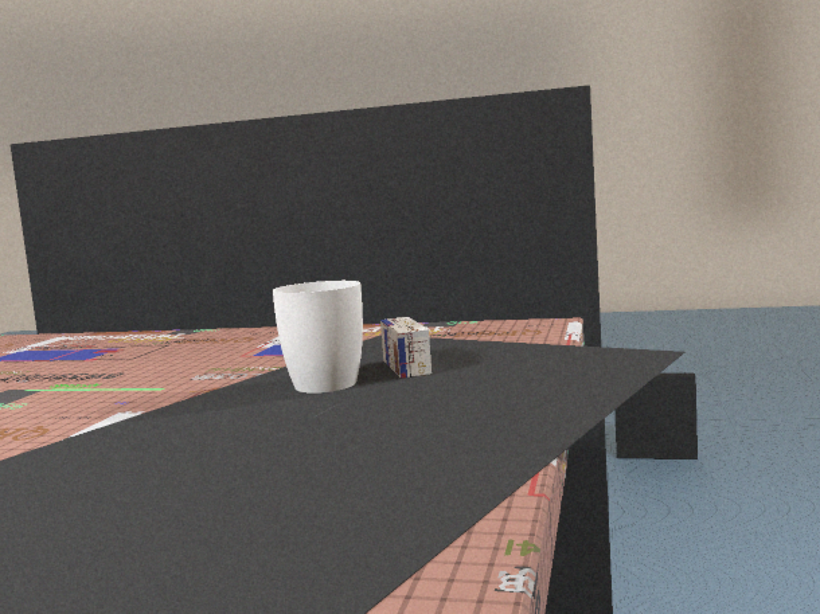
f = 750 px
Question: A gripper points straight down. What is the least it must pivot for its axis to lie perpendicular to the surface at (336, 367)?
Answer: About 78°.

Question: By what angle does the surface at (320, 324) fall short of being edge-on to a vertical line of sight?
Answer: About 3°.

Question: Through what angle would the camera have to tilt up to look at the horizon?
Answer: About 9°.

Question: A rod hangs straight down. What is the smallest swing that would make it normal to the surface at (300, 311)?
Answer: About 89°.

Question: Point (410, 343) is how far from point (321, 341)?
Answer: About 6 cm.

